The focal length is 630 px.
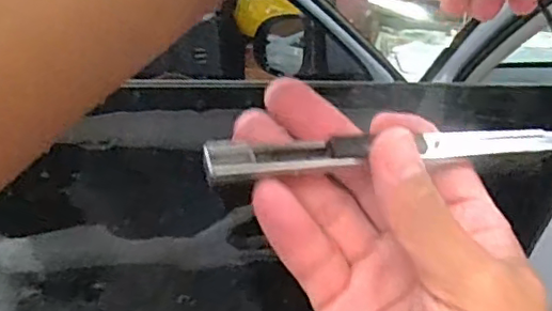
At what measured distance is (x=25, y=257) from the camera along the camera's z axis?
34.3 cm

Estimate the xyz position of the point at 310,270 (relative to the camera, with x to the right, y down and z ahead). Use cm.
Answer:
(1.2, 3.7, 20.0)

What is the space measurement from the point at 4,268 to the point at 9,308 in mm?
22

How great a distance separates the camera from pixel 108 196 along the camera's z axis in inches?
14.34

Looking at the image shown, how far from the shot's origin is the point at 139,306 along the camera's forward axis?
0.39 m

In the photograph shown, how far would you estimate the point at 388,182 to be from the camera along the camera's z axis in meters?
0.19

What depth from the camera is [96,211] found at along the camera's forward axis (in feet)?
1.19

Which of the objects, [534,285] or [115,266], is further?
[115,266]

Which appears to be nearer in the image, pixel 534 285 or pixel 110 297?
pixel 534 285

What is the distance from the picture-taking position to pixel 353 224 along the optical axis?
21.2cm

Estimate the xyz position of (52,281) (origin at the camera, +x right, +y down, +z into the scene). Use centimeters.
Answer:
(-11.4, 6.6, 35.6)

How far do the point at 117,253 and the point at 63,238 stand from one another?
1.30 inches

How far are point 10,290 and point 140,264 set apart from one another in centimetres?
6.9

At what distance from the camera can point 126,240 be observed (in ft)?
1.24

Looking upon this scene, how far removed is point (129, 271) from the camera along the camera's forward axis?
1.255 ft

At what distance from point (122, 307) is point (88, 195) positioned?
7.2cm

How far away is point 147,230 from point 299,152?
0.21 m

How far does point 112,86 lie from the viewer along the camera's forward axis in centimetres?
15.0

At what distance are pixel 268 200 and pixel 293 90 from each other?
39 millimetres

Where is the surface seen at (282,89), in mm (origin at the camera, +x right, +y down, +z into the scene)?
(3, -22, 208)

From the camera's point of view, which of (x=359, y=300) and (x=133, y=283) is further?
(x=133, y=283)

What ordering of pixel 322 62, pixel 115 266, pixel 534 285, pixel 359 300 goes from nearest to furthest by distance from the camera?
pixel 534 285
pixel 359 300
pixel 322 62
pixel 115 266

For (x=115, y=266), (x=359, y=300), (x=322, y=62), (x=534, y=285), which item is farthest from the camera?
(x=115, y=266)
